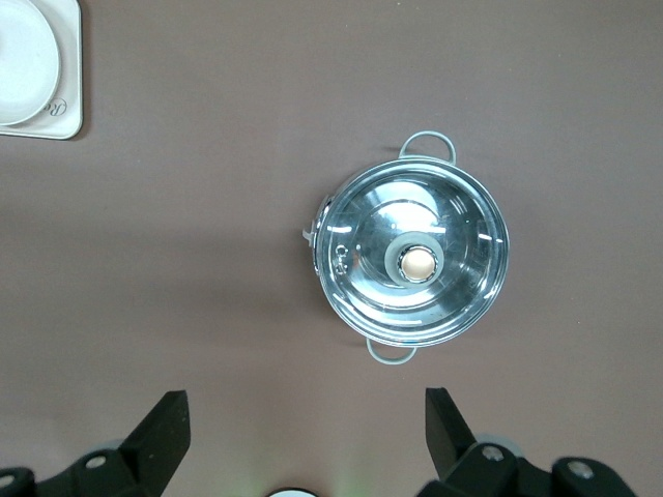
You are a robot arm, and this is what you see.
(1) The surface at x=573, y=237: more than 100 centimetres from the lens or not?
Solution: nope
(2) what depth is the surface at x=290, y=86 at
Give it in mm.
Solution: around 601 millimetres
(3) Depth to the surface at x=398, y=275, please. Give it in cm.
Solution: around 46.7 centimetres
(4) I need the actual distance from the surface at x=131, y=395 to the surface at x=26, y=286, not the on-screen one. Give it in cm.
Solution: around 25.0 centimetres
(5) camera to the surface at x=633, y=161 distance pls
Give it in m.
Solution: around 0.595 metres
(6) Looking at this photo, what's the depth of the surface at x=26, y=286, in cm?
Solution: around 66.0 centimetres
